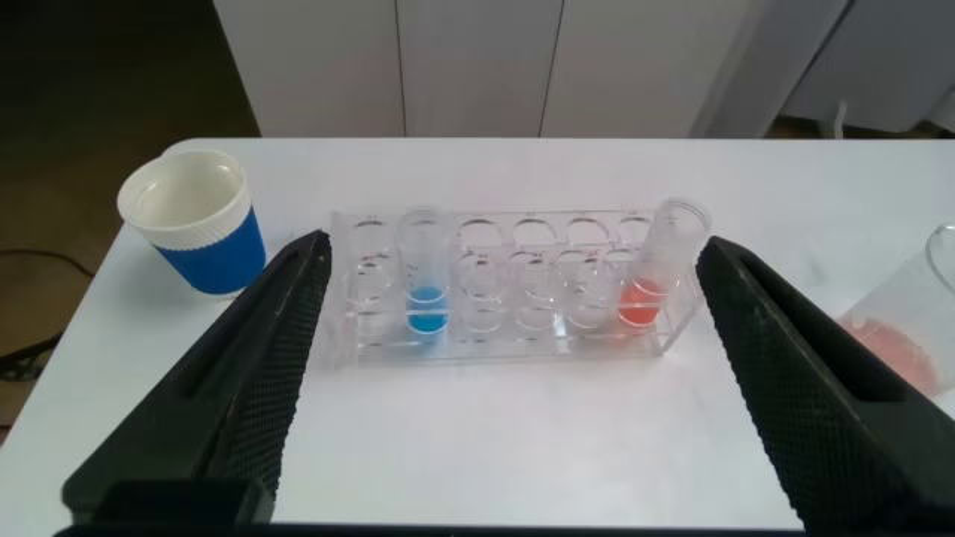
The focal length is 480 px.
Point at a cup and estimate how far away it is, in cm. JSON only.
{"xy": [184, 200], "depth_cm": 33.1}
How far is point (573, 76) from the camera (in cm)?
122.6
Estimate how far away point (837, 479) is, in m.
0.073
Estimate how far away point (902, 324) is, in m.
0.307
